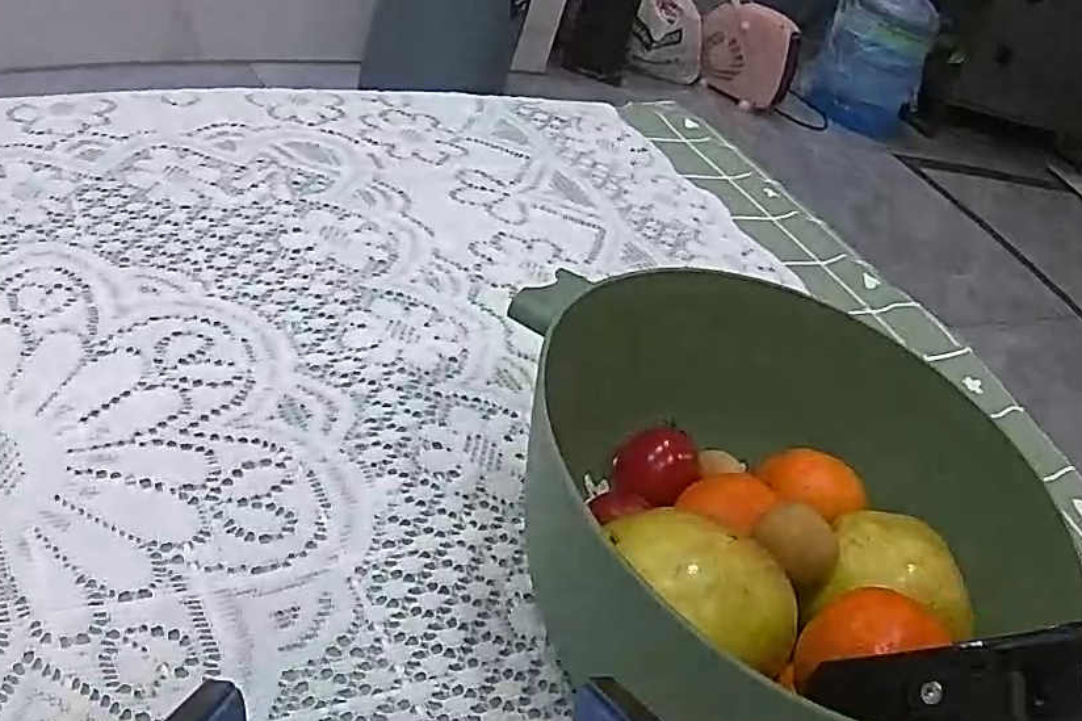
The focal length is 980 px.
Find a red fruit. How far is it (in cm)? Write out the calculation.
Position in the image: (654, 464)
Edges: (620, 448), (695, 479)
Size in pixels = sqrt((695 - 620)^2 + (479 - 448)^2) = 81 px
True size: about 2.9 cm
Distance from the camera = focal length * true size / size in pixels = 980 * 2.9 / 81 = 35.1 cm
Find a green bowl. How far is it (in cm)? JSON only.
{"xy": [749, 364], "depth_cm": 35.7}
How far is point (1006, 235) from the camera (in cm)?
201.3
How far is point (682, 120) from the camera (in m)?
0.69
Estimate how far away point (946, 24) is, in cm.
216.8
